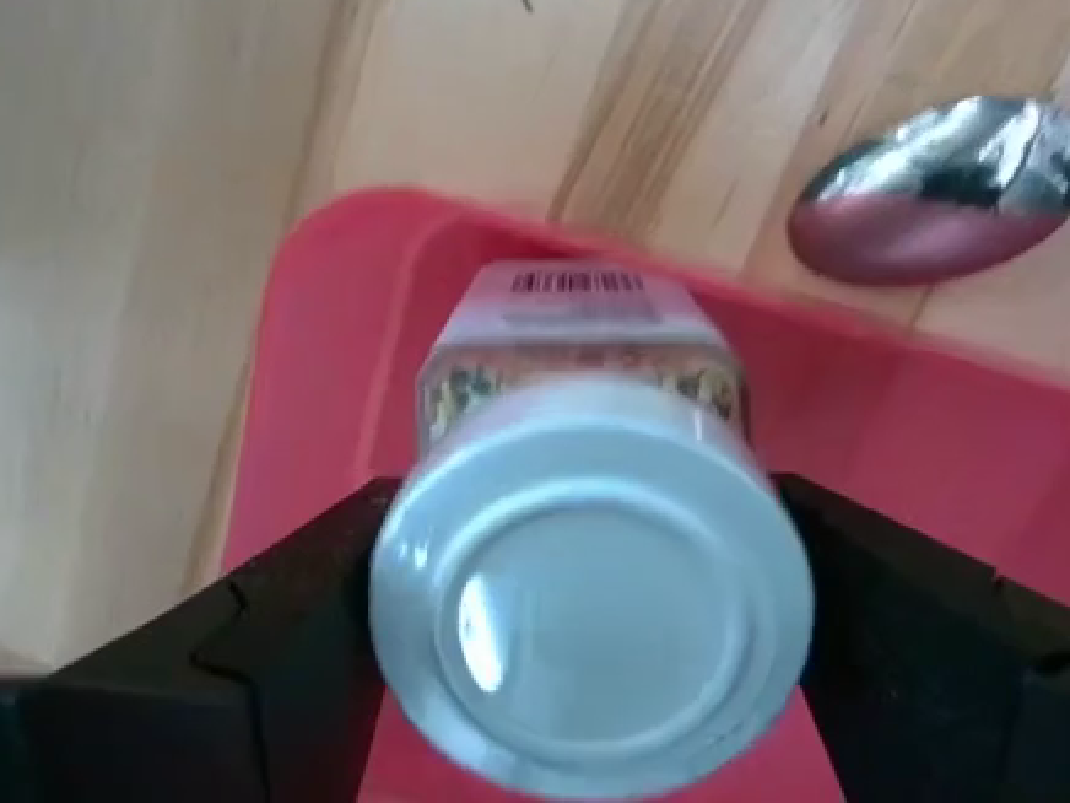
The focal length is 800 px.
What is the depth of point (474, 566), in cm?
7.9
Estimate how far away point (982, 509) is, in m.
0.187
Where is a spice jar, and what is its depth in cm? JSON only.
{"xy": [585, 411], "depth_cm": 7.8}
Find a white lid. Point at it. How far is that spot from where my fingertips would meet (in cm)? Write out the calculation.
Where the fingertips would meet: at (585, 507), depth ≈ 11.0 cm
White lid: at (455, 654), depth ≈ 8.0 cm
Ahead = object depth - fingertip depth = 8.0 - 11.0 = -3.0 cm
Right of the fingertips ≈ -1.6 cm
Down from the fingertips ≈ 1.0 cm
Total distance = √(ahead² + right² + down²) = √((-3.0)² + (-1.6)² + 1.0²) = 3.5 cm
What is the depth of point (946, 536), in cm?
19.0
